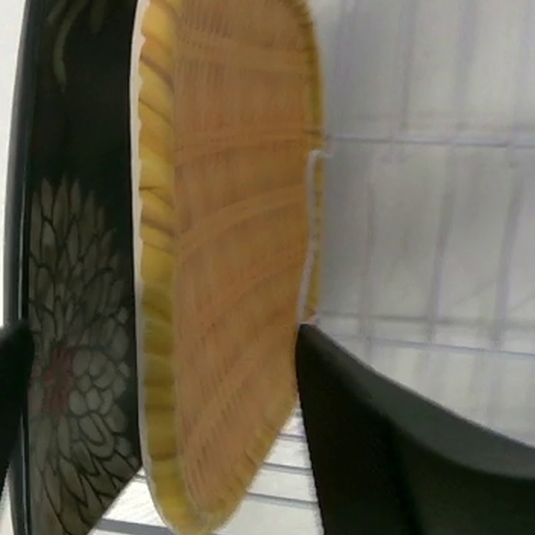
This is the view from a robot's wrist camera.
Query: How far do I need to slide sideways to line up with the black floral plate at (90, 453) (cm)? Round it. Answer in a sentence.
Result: The side offset from the fingertips to the black floral plate works out to 3 cm left.
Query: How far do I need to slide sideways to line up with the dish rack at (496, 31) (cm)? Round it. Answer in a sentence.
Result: The side offset from the fingertips to the dish rack works out to 17 cm right.
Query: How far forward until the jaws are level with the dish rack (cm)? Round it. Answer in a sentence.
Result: Counting only the direction the gripper points, the dish rack is ahead of the jaw tips by 21 cm.
